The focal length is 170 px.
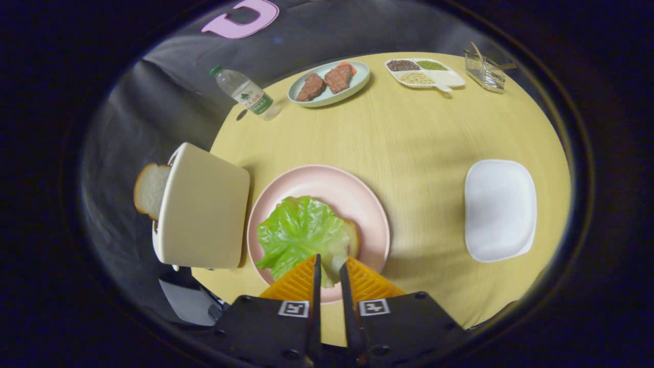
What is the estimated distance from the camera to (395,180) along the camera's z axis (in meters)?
0.215

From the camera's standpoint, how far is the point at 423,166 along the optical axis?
0.204m

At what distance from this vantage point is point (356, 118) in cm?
27.6

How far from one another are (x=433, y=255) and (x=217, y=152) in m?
0.659

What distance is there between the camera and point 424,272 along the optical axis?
0.159 m

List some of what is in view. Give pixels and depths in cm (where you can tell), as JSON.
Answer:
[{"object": "leafy greens", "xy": [301, 232]}, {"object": "bread", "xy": [354, 238]}, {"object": "toaster", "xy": [204, 209], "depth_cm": 20.7}, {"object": "pink plate", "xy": [332, 179], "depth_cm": 22.9}]

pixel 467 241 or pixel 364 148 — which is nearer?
pixel 467 241

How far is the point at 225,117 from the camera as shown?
0.663 metres

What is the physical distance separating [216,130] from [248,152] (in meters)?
0.527

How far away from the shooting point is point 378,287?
0.288 feet

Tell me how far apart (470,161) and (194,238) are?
0.428m

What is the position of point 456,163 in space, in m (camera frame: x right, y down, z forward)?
(0.175, -0.044, 0.184)

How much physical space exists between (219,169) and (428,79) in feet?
1.461

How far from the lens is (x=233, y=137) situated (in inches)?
17.74

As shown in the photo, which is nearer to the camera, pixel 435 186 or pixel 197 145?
pixel 435 186

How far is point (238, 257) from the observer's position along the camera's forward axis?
0.259 metres

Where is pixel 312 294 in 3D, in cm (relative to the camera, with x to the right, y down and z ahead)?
(-1.2, 7.2, 8.3)

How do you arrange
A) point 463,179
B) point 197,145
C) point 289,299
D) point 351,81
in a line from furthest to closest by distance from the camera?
point 197,145, point 351,81, point 463,179, point 289,299
